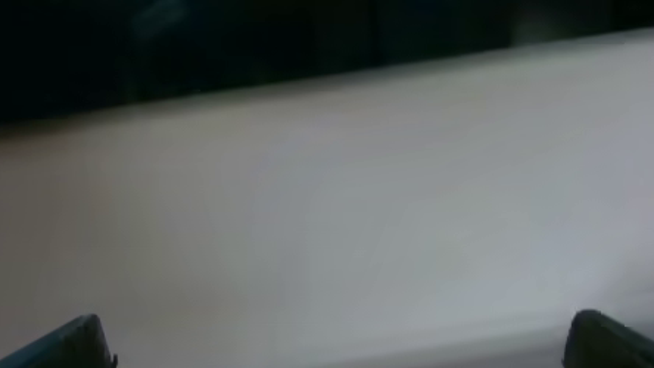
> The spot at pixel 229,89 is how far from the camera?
Maybe 61.9 cm.
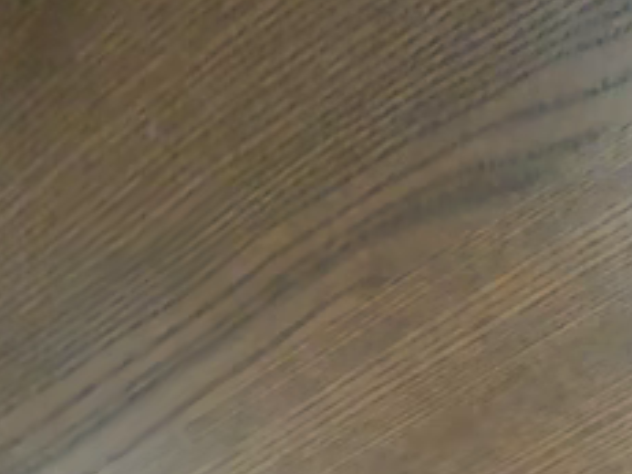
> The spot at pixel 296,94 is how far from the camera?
Maybe 20.7 cm.
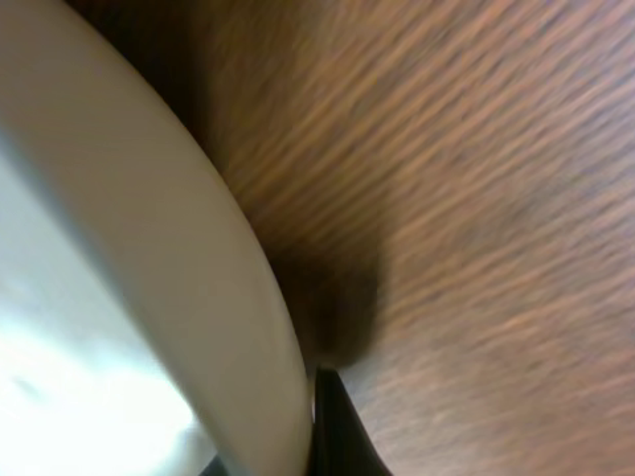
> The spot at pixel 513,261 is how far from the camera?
Maybe 7.9 cm.
